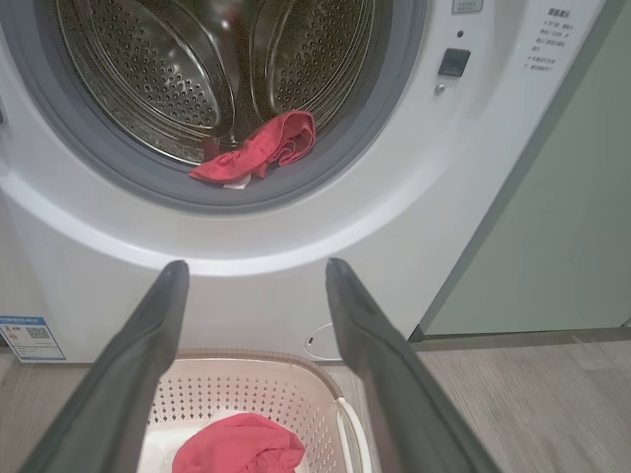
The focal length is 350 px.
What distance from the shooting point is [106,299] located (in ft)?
1.390

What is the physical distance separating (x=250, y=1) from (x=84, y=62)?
6.96 inches

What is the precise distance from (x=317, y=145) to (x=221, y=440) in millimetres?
392

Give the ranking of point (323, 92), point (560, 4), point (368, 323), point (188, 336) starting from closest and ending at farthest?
point (368, 323)
point (560, 4)
point (323, 92)
point (188, 336)

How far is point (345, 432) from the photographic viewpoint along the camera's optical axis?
0.401m

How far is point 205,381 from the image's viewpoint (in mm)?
461

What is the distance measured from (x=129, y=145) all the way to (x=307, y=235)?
0.235 metres

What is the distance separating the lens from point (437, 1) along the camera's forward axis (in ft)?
1.004

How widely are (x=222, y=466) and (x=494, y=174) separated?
46.2 cm

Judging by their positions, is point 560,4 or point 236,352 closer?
point 560,4

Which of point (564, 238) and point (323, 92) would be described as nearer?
point (323, 92)

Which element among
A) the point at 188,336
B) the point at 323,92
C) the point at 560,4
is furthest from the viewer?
the point at 188,336

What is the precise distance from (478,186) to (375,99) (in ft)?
0.515

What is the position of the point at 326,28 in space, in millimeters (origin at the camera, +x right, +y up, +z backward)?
(10, 204, -352)

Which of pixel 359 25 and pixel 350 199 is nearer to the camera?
pixel 359 25

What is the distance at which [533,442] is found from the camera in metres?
0.602

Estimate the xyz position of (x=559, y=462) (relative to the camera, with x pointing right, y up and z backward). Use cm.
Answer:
(39.8, -36.9, -58.2)

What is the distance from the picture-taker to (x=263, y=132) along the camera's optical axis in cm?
40.6

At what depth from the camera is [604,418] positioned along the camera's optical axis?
0.669m

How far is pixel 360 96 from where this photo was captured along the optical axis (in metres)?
0.355

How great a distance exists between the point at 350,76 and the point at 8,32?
0.993 feet

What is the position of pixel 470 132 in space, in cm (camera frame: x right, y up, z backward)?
(15.2, 10.2, -36.9)

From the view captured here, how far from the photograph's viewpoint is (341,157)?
1.245 ft
